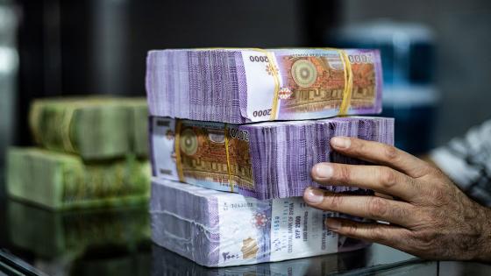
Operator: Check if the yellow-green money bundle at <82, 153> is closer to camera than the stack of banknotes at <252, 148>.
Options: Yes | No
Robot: No
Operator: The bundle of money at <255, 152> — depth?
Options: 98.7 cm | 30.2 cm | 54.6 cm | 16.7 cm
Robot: 98.7 cm
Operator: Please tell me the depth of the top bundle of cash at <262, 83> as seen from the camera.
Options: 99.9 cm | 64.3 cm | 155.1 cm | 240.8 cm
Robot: 99.9 cm
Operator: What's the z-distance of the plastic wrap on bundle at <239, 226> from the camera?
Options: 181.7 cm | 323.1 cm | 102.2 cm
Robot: 102.2 cm
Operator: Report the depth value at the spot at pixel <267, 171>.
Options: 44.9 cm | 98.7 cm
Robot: 98.7 cm
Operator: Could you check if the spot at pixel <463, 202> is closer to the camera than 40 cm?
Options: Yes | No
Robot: No
